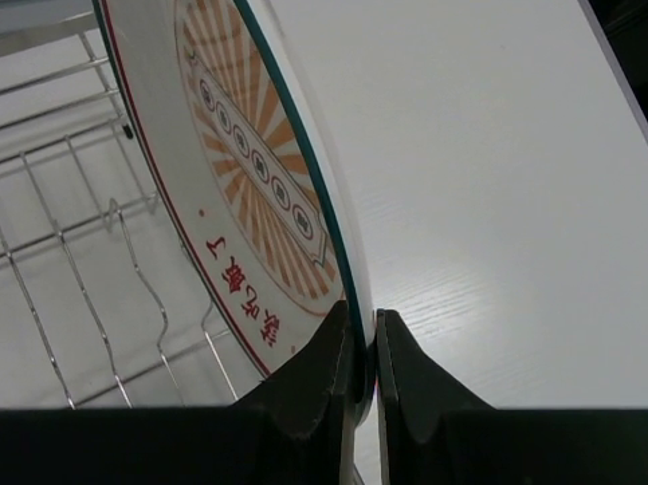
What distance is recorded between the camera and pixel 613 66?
1.591 ft

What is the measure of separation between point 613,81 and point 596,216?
14.3 centimetres

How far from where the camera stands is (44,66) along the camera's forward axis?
1.357 feet

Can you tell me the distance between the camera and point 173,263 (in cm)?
38.9

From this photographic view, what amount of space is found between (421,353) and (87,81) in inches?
15.45

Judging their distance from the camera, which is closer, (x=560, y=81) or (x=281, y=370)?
(x=281, y=370)

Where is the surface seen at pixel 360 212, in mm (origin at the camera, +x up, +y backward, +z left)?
(24, -414, -29)

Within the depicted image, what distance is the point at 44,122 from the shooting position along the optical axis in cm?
40.2

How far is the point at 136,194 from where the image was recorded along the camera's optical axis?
1.309ft

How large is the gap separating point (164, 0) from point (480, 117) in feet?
1.125

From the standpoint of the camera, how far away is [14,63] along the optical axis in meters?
0.411

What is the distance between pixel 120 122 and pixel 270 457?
409 millimetres

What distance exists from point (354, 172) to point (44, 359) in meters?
0.254

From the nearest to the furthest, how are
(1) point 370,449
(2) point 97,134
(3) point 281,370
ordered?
(3) point 281,370
(1) point 370,449
(2) point 97,134

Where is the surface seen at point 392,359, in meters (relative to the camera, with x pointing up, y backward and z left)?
(-0.023, -0.103, -0.014)

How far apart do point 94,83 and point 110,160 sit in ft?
0.205

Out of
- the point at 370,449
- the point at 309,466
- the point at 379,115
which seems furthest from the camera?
the point at 379,115

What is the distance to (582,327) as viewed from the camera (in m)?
0.410

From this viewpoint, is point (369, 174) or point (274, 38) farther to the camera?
point (369, 174)

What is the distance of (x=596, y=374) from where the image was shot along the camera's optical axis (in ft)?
1.317

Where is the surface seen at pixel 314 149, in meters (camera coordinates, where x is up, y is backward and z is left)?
(0.018, -0.104, 0.002)

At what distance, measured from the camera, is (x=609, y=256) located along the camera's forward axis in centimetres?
43.0

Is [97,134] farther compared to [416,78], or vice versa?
[416,78]
